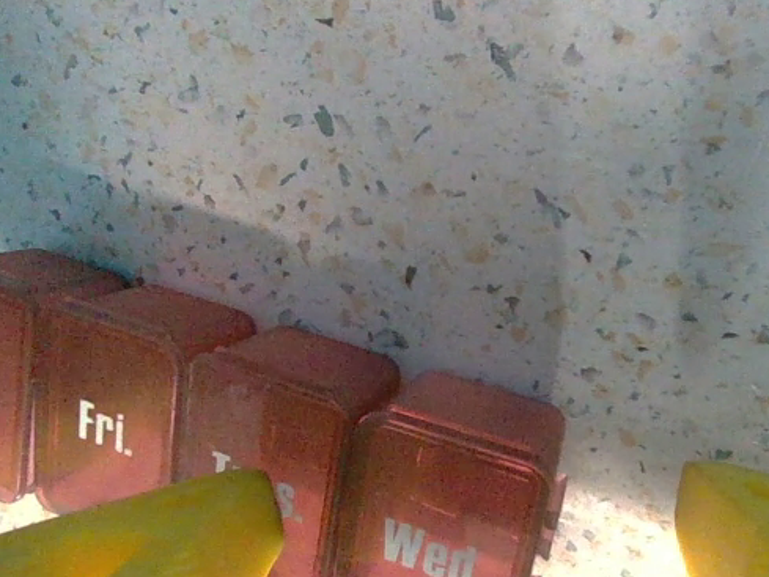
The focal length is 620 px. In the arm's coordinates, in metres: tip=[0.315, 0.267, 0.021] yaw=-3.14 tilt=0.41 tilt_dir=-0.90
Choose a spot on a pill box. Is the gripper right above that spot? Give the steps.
Pill box: at (453, 488)
Where the gripper would land: (470, 494)
Offset right in the image: about 0.000 m
Offset up in the image: about 0.006 m
Image right, in the arm's axes = (cos(yaw), sin(yaw)) = (cos(-3.14), sin(-3.14)) = (-1.000, -0.002)
Image up, in the arm's axes = (-sin(yaw), cos(yaw)) = (0.002, -1.000)
Move = offset right * image right + offset up * image up = 0.000 * (-1.000, -0.002) + 0.006 * (0.002, -1.000) = (0.000, -0.006) m
Goal = tip + move = (0.315, 0.267) + (0.000, -0.006) = (0.315, 0.261) m
Distance to move = sqrt(0.000^2 + (-0.006)^2) = 0.006 m
Lined up (within 0.02 m)? 0.006 < 0.02, so yes
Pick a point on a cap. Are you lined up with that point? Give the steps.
Cap: at (275, 401)
Where the gripper would land: (470, 494)
Offset right in the image: about -0.027 m
Offset up in the image: about 0.015 m
Image right, in the arm's axes = (cos(yaw), sin(yaw)) = (cos(-3.14), sin(-3.14)) = (-1.000, -0.002)
Image up, in the arm's axes = (-sin(yaw), cos(yaw)) = (0.002, -1.000)
Move = offset right * image right + offset up * image up = -0.027 * (-1.000, -0.002) + 0.015 * (0.002, -1.000) = (0.027, -0.015) m
Goal = tip + move = (0.315, 0.267) + (0.027, -0.015) = (0.342, 0.252) m
Distance to move = sqrt(0.027^2 + (-0.015)^2) = 0.031 m
Lined up (within 0.02 m)? 0.031 >= 0.02, so no
